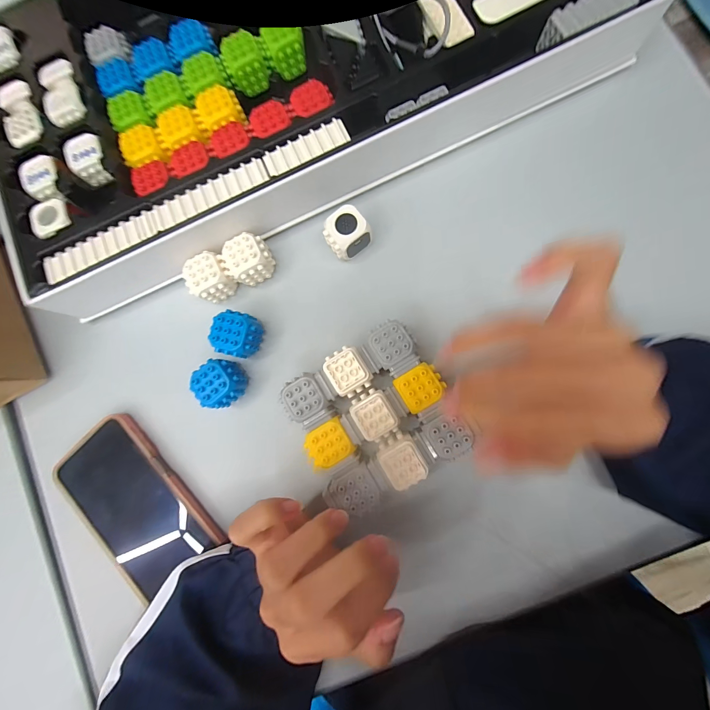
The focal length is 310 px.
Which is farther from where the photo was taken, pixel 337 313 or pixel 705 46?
pixel 705 46

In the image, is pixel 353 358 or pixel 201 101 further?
pixel 201 101

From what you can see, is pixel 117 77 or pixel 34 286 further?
pixel 117 77

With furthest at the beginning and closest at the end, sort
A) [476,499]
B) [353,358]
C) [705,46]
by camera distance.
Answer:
[705,46] > [476,499] > [353,358]

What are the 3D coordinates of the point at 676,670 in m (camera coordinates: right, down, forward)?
(0.197, 0.193, 0.190)

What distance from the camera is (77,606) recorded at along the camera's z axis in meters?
0.28

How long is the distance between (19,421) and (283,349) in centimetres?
26.5

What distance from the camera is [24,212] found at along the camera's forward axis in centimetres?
26.0

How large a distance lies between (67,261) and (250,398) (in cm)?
18.1

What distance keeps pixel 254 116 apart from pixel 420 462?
0.30 metres

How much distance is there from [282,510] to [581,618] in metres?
0.24

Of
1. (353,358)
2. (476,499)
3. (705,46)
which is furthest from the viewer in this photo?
(705,46)

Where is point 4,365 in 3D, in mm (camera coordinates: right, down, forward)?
(-330, 9, 294)

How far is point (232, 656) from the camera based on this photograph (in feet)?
0.68

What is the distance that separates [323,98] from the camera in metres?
0.25

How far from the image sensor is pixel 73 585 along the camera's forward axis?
11.06 inches

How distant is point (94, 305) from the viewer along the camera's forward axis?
275mm

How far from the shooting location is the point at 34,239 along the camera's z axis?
26.0 cm

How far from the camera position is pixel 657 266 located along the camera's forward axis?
0.34 meters

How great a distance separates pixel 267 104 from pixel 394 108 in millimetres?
106

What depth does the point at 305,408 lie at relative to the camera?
23.8 centimetres

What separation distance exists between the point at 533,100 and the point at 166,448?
446 mm

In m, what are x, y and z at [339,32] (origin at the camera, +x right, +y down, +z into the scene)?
(-0.013, -0.263, 0.251)
